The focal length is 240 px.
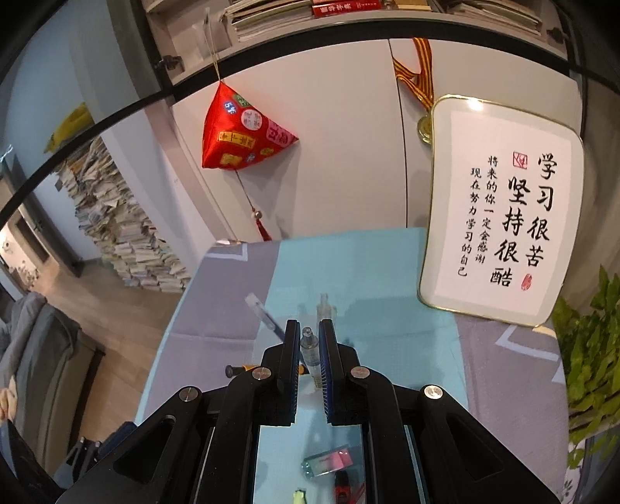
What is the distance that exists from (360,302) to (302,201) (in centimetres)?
37.5

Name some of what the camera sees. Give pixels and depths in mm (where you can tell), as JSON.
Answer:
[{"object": "clear pen", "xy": [310, 353]}, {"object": "green plant", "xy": [593, 361]}, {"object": "framed calligraphy board", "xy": [500, 229], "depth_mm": 187}]

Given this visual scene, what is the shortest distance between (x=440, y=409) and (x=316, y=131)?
51.3 cm

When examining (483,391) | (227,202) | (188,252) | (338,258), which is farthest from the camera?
(188,252)

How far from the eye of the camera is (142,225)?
0.838m

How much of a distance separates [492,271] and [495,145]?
134 millimetres

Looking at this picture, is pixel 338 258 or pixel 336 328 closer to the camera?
pixel 336 328

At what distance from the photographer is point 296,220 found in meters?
0.652

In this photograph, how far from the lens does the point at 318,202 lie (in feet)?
1.945

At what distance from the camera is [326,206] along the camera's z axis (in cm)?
59.8

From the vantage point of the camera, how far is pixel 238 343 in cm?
29.9

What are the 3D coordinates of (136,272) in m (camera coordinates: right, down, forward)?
(-1.040, 0.046, 1.172)

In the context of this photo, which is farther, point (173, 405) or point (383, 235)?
point (383, 235)

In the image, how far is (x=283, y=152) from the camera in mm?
502

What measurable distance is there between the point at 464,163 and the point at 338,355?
0.219m

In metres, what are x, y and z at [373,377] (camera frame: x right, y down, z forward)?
(0.023, 0.040, 0.076)

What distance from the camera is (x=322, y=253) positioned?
1.230 ft

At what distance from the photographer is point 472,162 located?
0.588 feet
